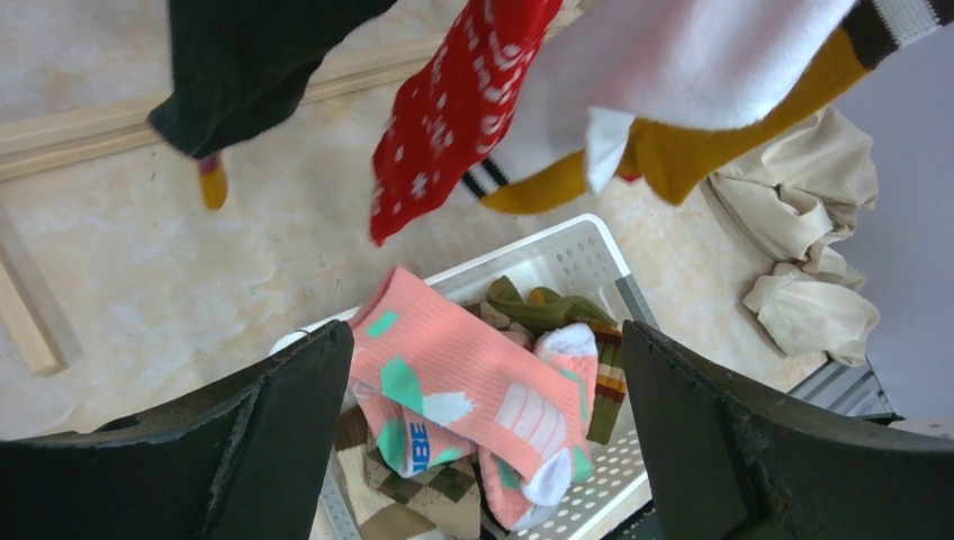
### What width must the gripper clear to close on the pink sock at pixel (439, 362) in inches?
3.0

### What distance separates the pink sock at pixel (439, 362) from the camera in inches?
13.2

